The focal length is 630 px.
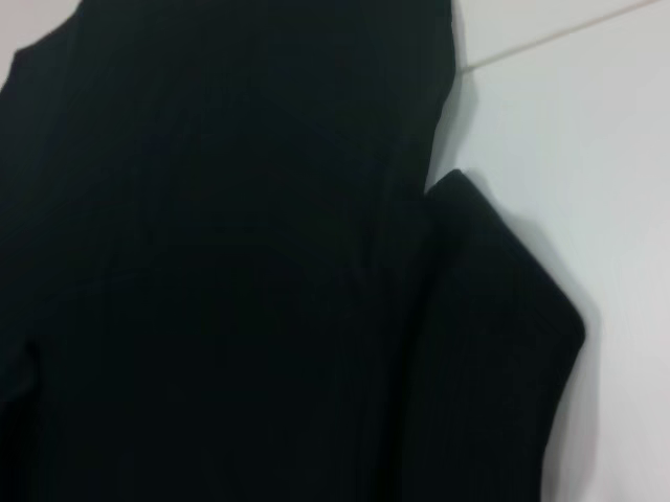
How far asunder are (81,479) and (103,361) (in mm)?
70

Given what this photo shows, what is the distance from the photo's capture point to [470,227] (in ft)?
0.963

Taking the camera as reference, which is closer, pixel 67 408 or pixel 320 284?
pixel 320 284

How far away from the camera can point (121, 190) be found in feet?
1.554

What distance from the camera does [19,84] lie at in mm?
686

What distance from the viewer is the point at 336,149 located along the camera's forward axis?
0.369 m

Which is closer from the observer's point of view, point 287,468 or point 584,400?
point 584,400

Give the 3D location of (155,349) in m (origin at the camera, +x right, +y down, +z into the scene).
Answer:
(-0.109, 0.057, 0.373)

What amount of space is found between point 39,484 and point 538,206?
0.316 meters

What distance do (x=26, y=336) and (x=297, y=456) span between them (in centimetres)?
25.7

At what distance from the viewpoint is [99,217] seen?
1.551 feet

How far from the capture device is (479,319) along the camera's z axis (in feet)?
0.882

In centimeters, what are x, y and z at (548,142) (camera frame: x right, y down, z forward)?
(9.5, -5.1, 29.4)

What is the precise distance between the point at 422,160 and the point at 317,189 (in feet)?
0.215

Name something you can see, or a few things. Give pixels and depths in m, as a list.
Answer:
- shirt (231, 261): 0.371 m
- table (597, 157): 0.277 m

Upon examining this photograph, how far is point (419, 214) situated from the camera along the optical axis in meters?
0.308

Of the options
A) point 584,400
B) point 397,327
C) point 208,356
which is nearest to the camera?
point 584,400

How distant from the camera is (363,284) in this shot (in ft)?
0.998
